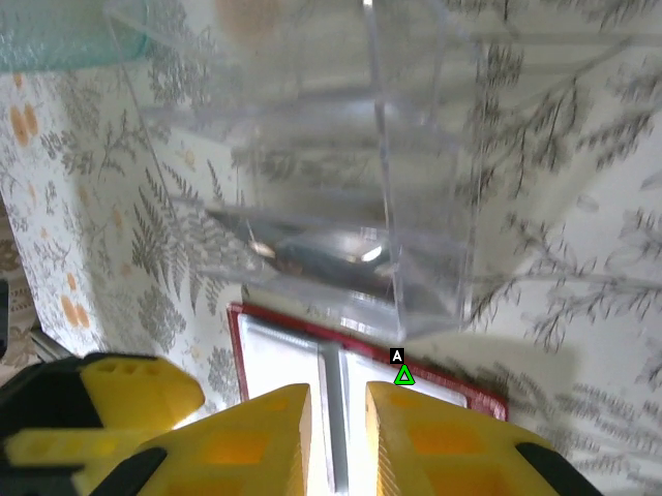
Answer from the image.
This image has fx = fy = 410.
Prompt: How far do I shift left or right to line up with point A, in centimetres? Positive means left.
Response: -2.9

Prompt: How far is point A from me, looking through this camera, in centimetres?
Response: 16.9

